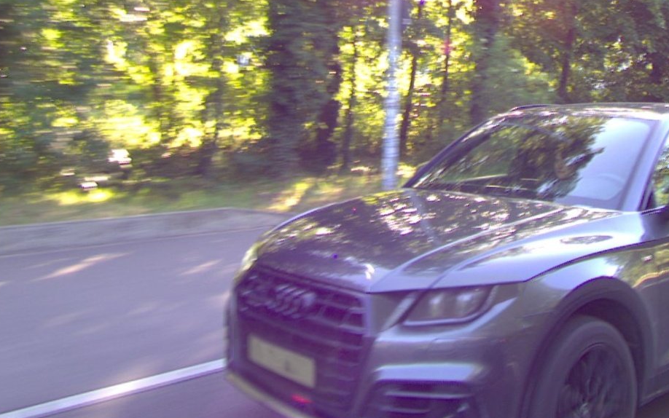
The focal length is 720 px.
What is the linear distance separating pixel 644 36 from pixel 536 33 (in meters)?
4.03

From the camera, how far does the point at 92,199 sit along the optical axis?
1177cm

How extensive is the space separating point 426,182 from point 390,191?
222 millimetres

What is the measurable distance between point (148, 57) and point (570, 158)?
49.3 feet

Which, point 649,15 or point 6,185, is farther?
point 649,15

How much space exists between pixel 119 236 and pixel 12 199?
164 centimetres

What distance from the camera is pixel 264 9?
13.7 m

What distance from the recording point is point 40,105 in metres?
9.69

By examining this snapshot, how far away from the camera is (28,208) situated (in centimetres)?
940

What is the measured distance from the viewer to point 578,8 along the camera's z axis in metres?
23.2

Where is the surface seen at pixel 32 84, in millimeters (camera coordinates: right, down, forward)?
(-4060, -1635, 9895)

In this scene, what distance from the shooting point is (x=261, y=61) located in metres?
14.2

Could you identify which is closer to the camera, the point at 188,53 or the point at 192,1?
the point at 192,1

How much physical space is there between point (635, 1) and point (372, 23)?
43.0 ft

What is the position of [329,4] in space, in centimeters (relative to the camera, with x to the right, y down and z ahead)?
(-8, -374, 1347)

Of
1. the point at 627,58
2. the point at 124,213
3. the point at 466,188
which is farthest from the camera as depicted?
the point at 627,58

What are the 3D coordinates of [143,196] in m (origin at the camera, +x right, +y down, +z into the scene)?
(-3.13, -0.22, 12.22)

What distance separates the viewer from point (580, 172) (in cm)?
490

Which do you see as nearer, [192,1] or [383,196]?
[383,196]

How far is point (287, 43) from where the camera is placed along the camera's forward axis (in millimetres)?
13411

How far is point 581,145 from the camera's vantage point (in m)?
4.84

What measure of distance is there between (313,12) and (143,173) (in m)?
4.77

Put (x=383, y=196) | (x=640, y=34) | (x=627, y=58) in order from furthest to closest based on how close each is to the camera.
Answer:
(x=627, y=58)
(x=640, y=34)
(x=383, y=196)
